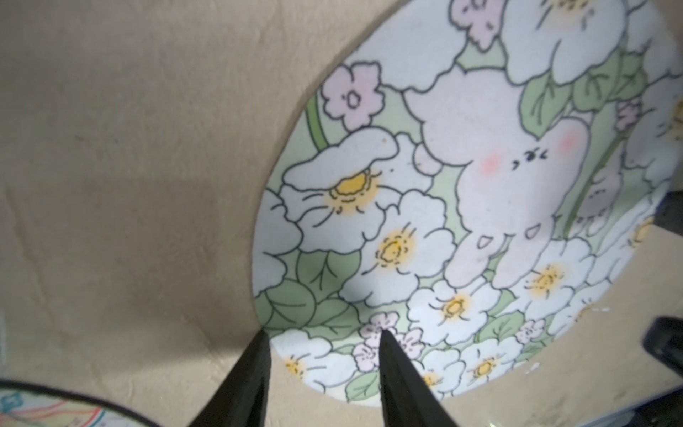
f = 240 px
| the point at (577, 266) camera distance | 10.9 centimeters. |
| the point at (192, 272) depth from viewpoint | 7.3 centimeters. |
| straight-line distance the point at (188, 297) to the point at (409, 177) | 7.8 centimeters. |
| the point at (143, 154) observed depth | 5.8 centimeters. |
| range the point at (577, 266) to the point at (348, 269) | 11.0 centimeters. |
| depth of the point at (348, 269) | 8.4 centimeters. |
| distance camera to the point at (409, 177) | 7.4 centimeters. |
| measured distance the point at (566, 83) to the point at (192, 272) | 12.5 centimeters. |
